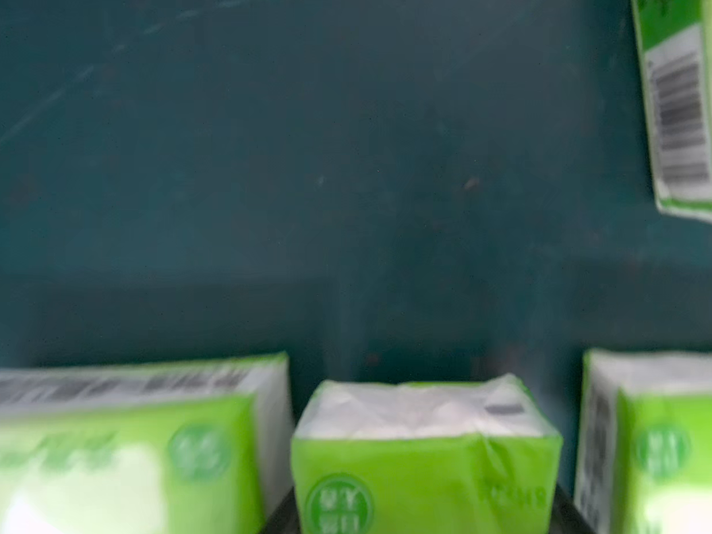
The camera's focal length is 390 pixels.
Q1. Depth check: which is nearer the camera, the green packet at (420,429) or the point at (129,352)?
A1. green packet at (420,429)

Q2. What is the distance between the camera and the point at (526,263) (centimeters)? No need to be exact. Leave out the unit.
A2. 10

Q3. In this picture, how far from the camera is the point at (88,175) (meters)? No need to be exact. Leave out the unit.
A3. 0.11

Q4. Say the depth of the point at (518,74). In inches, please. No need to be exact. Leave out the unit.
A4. 4

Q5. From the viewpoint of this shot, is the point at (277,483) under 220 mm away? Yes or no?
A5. Yes

